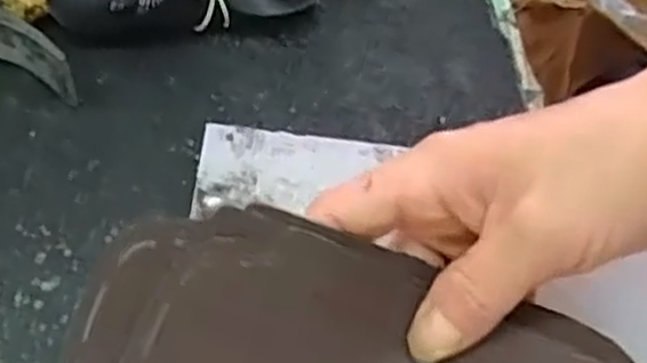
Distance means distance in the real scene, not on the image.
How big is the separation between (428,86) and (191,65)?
10.8cm

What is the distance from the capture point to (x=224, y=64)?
1.223ft

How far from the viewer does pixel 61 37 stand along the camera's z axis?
358mm

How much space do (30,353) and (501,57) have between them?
246 millimetres

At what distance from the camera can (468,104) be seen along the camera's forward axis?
37.6 cm

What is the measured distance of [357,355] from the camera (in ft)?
0.825

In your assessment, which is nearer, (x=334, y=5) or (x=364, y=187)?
(x=364, y=187)

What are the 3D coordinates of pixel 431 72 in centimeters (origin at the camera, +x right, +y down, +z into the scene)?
(4.9, -5.0, 38.2)

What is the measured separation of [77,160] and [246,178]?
7.9 cm

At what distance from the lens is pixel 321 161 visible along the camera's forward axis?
12.57 inches

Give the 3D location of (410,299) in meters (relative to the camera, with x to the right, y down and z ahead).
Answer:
(0.027, 0.037, 0.260)

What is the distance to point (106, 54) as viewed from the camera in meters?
0.365

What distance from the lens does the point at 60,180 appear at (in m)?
0.330

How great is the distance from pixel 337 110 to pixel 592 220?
15.0cm

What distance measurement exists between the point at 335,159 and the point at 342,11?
10.6 cm

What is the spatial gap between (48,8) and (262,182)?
0.139 meters

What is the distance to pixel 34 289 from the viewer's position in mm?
302

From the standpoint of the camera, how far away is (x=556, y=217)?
0.779 ft

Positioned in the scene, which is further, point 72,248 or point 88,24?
point 88,24

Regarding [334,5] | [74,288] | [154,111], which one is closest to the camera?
[74,288]

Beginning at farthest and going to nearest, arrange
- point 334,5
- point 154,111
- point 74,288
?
point 334,5 → point 154,111 → point 74,288

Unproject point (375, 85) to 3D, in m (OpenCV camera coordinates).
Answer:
(0.023, -0.044, 0.375)
